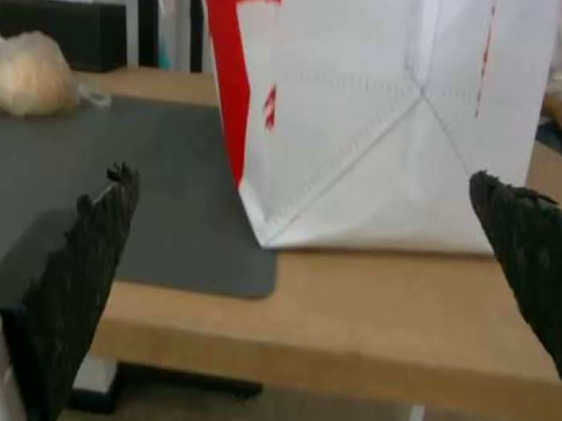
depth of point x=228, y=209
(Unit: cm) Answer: Maybe 31.4 cm.
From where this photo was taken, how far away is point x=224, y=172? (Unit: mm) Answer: Roughly 376 mm from the viewpoint.
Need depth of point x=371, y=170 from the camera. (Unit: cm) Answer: Around 26.0 cm.
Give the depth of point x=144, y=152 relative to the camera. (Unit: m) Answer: About 0.404 m from the camera.
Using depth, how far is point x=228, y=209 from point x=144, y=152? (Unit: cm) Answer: Looks like 14.3 cm.
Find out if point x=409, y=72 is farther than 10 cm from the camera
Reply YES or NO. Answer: YES
